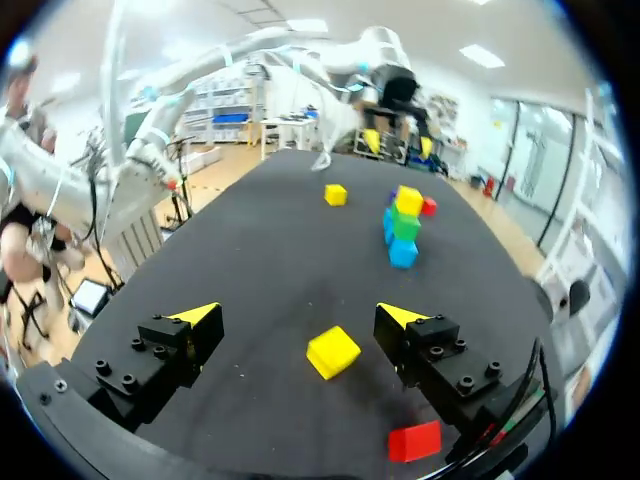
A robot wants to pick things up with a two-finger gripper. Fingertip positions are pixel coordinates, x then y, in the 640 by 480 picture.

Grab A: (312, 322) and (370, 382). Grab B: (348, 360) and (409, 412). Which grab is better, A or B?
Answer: A

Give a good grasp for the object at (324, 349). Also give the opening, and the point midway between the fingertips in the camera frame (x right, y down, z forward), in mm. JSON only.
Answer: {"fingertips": [[298, 382], [359, 336]], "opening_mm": 72, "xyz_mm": [22, 108, 157]}

